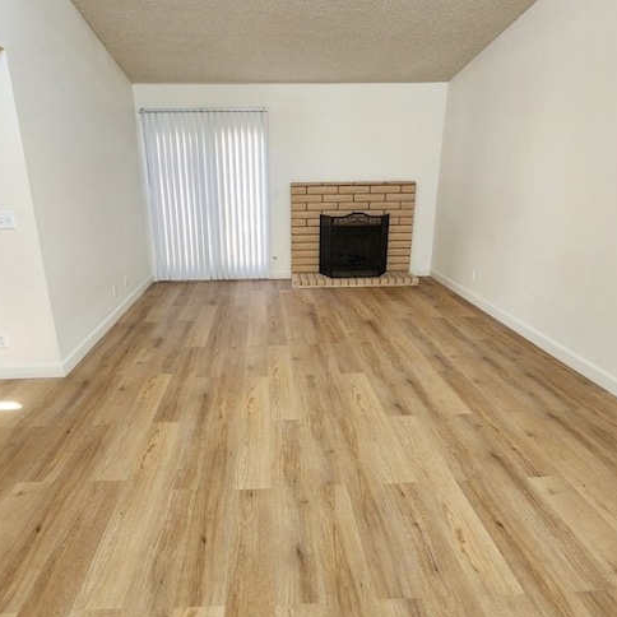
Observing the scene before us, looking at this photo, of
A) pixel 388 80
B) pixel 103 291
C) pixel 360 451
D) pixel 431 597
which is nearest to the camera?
pixel 431 597

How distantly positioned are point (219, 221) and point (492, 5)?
3.33m

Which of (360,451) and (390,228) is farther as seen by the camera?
(390,228)

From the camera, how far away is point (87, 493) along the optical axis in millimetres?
1562

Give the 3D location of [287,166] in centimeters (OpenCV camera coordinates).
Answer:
(-28, -177, 492)

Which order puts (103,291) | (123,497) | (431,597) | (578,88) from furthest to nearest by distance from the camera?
1. (103,291)
2. (578,88)
3. (123,497)
4. (431,597)

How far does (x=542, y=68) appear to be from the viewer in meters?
3.10

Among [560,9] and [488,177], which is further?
[488,177]

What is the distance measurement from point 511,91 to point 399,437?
10.3 feet

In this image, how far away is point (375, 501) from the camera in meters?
1.60

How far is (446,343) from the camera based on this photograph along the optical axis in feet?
10.5

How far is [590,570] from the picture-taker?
135 cm

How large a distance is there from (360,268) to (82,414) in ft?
12.4

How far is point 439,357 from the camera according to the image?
2.95 metres

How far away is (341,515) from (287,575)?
1.05 ft

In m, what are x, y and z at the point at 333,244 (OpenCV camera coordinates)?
(0.29, -0.81, 5.01)

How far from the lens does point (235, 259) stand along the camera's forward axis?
5101 mm

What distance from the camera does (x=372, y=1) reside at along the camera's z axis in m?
3.07

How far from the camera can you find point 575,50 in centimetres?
278

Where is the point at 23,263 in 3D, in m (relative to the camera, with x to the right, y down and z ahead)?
(-1.76, -0.28, 2.29)

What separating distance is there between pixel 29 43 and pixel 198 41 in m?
1.61

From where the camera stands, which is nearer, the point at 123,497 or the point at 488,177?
the point at 123,497

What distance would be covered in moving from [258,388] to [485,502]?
1.35m
